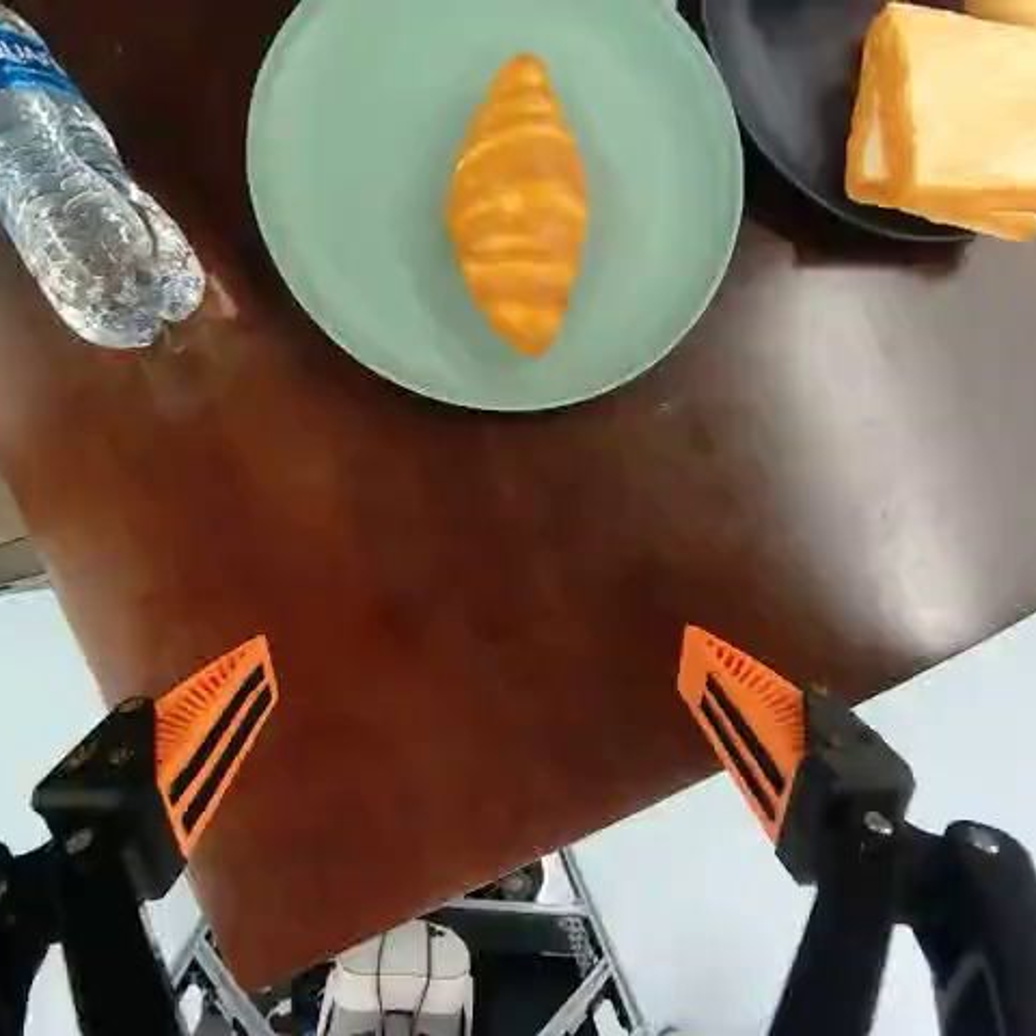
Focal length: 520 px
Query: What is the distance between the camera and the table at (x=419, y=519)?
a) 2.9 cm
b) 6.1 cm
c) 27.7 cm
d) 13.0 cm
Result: c
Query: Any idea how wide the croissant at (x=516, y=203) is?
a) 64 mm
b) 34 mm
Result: a
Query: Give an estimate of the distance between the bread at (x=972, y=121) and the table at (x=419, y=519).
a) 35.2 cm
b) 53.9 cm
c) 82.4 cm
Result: a
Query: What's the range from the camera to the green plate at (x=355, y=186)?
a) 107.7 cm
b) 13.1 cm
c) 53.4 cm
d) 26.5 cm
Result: d
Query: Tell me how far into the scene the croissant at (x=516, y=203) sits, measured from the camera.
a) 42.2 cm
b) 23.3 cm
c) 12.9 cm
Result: b
